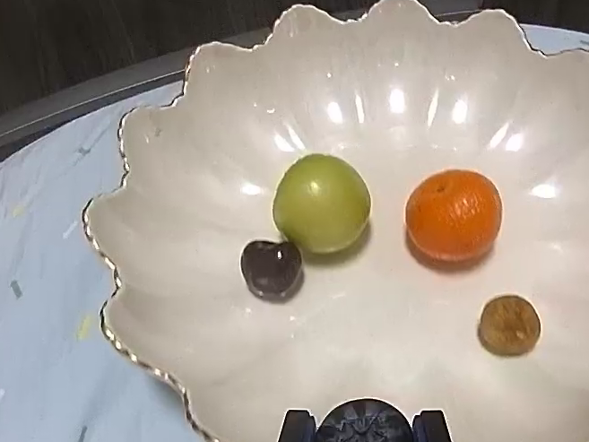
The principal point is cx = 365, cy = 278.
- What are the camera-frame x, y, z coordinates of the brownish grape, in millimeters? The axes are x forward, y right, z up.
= [239, 65, -16]
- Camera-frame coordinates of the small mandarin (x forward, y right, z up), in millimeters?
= [254, 42, 33]
